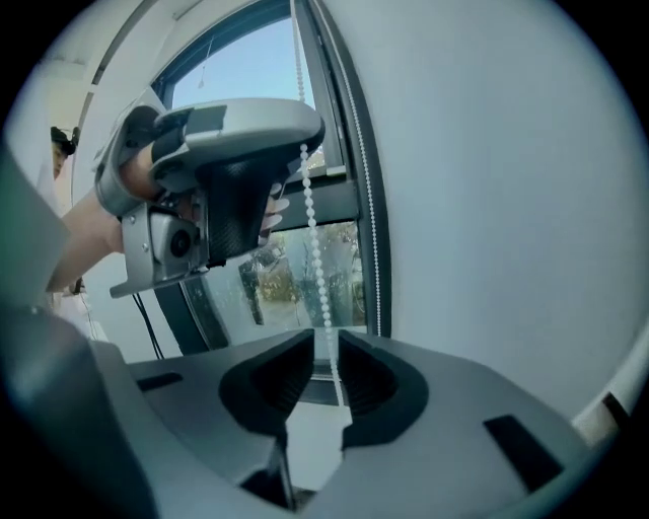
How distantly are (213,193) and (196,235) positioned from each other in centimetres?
3.9

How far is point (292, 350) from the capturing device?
0.213ft

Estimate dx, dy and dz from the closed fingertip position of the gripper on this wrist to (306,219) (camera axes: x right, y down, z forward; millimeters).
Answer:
(-27, -124, 171)

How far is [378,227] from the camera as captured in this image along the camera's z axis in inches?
8.32

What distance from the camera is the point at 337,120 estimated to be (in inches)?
8.36

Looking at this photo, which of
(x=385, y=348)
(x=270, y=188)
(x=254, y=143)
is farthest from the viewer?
(x=270, y=188)

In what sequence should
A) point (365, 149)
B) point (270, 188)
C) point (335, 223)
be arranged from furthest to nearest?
point (335, 223), point (365, 149), point (270, 188)

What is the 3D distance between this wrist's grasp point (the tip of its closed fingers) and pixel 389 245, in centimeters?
16.6

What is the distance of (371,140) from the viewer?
0.181m

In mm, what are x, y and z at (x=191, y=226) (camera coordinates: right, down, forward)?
(-109, -25, 101)

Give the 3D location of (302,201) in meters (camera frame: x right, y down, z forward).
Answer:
(-0.041, -0.103, 0.269)

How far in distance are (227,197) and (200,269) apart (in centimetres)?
7.1

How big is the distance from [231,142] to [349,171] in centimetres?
20.6

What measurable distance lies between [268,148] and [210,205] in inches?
2.54

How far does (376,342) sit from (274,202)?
0.123 m

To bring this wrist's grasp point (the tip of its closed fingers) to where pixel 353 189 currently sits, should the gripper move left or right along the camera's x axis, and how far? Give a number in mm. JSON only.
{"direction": "right", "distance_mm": 56}

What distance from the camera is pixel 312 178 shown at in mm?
246

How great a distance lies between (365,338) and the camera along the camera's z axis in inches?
2.74

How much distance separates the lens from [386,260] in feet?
0.728

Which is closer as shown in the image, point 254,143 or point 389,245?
point 254,143

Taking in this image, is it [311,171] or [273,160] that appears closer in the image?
[273,160]

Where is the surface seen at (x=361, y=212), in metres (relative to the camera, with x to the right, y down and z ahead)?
(0.057, -0.072, 0.233)

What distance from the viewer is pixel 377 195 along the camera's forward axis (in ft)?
0.655

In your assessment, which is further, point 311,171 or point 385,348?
point 311,171

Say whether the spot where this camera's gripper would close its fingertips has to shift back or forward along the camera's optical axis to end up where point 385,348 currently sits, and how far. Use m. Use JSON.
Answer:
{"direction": "back", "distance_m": 0.050}

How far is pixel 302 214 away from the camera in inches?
10.84

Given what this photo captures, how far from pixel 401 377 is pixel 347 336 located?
4.0 cm
